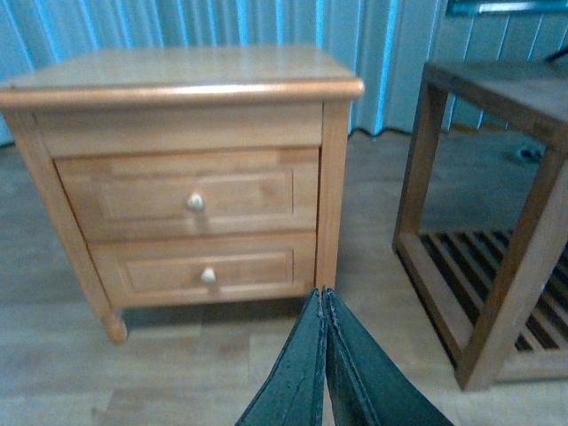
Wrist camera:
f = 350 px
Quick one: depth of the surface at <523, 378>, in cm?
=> 59.9
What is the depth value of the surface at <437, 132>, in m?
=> 0.754
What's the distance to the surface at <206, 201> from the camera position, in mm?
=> 533
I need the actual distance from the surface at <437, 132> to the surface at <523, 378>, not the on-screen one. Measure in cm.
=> 49.0
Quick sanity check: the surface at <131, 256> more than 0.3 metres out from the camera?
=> Yes
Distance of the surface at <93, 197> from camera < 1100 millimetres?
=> Yes
